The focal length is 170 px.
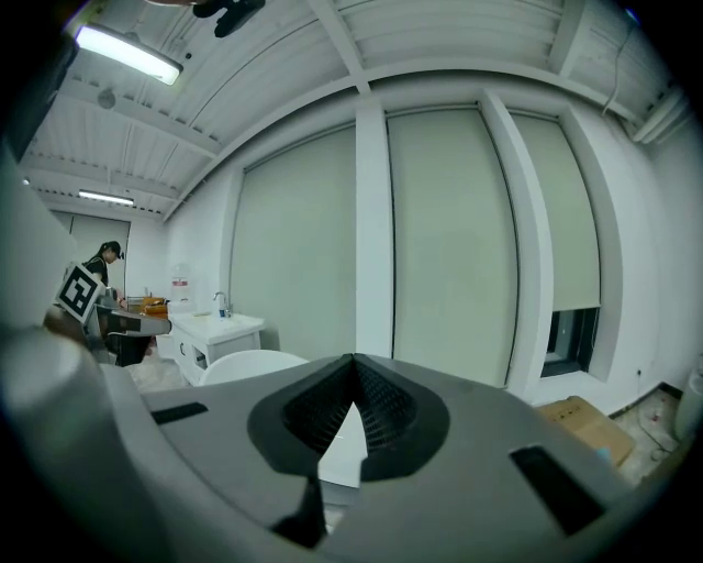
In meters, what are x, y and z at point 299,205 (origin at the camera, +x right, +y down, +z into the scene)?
(-0.503, -0.648, 1.461)

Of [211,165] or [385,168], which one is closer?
[385,168]

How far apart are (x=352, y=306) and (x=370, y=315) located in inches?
9.75

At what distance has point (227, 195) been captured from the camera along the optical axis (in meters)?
1.66

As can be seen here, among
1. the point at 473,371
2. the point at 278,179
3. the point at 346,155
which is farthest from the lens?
the point at 278,179

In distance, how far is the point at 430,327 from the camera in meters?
1.04

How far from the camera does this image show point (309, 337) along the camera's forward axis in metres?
1.37

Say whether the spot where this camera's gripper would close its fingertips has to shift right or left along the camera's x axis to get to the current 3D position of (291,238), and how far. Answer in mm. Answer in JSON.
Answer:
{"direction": "left", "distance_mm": 559}

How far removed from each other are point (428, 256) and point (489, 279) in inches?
17.55

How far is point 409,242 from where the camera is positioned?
111.3cm

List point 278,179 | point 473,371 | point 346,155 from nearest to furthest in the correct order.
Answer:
point 473,371, point 346,155, point 278,179

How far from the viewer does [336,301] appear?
130.1cm

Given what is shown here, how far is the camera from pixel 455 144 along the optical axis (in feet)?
3.32

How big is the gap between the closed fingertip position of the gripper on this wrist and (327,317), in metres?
1.27

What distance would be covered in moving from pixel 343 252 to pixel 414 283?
58.4 centimetres

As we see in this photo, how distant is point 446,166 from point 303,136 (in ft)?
4.85

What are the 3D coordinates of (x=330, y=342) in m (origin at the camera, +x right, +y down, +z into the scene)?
(-0.188, 0.561, 1.304)

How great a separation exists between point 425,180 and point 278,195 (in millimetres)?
1403

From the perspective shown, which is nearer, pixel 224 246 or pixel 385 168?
pixel 385 168

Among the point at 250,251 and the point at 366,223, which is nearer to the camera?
the point at 366,223

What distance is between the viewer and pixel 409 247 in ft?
3.65

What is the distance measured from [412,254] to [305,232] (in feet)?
3.00

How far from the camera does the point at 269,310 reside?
152.5 cm

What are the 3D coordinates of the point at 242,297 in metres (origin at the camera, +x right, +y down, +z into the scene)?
(-1.246, 0.263, 1.669)

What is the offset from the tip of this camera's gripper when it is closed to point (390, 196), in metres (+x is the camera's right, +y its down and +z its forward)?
(0.262, -0.581, 0.952)

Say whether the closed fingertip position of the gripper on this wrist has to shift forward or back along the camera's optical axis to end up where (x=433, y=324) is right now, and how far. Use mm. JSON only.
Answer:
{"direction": "forward", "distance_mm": 932}

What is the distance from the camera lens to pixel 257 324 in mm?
1284
